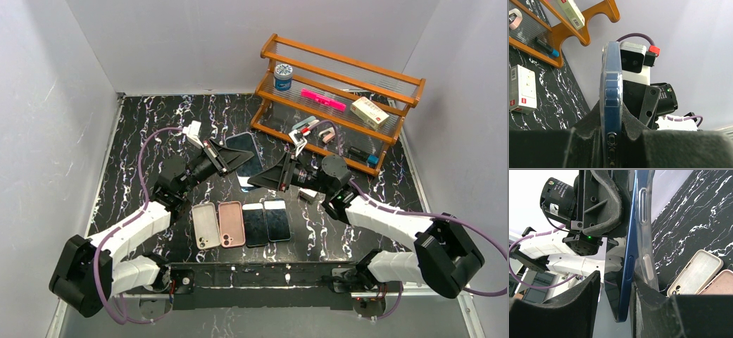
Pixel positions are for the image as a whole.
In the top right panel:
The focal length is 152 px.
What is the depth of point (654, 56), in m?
0.232
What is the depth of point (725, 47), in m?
0.647
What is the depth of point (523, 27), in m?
0.477
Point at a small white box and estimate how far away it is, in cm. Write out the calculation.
Location: (522, 89)
Edge pixels: (522, 67), (522, 113)
Size in pixels = 113 − 67 = 46 px
Real size ≈ 11.9 cm
Distance = focal length × real size ÷ size in pixels = 152 × 11.9 ÷ 46 = 39.3 cm
